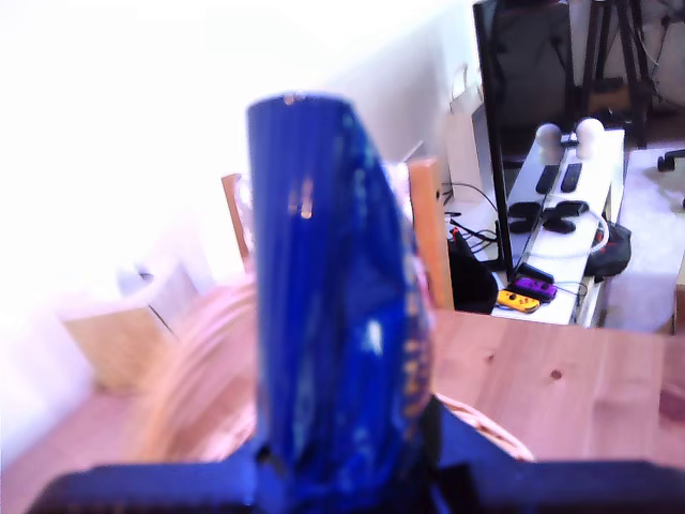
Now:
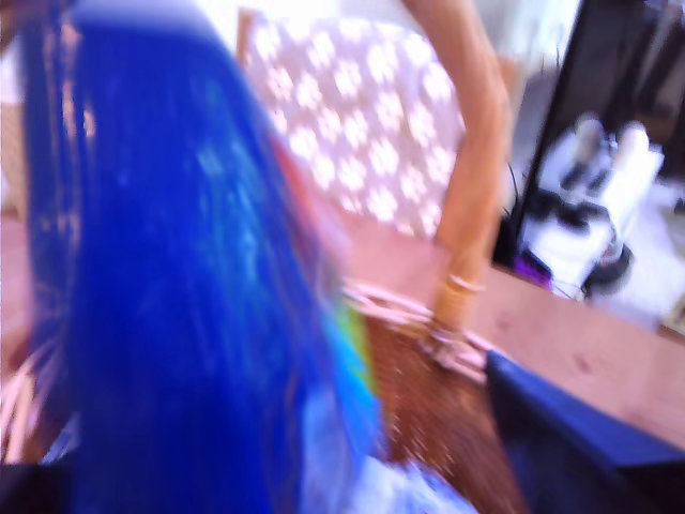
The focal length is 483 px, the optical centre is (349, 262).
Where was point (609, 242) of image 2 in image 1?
[596, 230]
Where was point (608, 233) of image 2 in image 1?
[593, 222]
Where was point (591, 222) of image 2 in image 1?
[573, 217]
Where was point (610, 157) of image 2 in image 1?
[575, 150]
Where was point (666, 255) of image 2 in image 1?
[665, 214]
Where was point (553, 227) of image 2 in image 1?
[542, 234]
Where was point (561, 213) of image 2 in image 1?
[545, 219]
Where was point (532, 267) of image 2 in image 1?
[533, 277]
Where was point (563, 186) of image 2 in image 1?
[540, 192]
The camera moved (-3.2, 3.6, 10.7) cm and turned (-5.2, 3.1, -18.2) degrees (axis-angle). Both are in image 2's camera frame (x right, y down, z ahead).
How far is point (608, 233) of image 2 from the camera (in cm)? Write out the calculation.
Match in image 1: (593, 222)
Lens distortion: small
With the camera's turn undone = (593, 222) rotated by (5.2, -3.1, 18.2) degrees = (569, 253)
Shift in x = 569 - 608 = -39 px
Pixels from centre = 569 - 349 = 220 px
Depth = (focal length × move right - pixels from centre × move ahead) / shift = (483 × (-3.2) - 220 × 10.7) / (-39) = (-1545.6 - 2354) / (-39) = -3899.6 / (-39) = 100.0 cm
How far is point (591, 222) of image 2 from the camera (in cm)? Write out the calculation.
Match in image 1: (573, 217)
Lens distortion: small
With the camera's turn undone = (573, 217) rotated by (5.2, -3.1, 18.2) degrees = (553, 242)
Shift in x = 553 - 591 = -38 px
Pixels from centre = 553 - 349 = 204 px
Depth = (focal length × move right - pixels from centre × move ahead) / shift = (483 × (-3.2) - 204 × 10.7) / (-38) = (-1545.6 - 2182.8) / (-38) = -3728.4 / (-38) = 98.1 cm
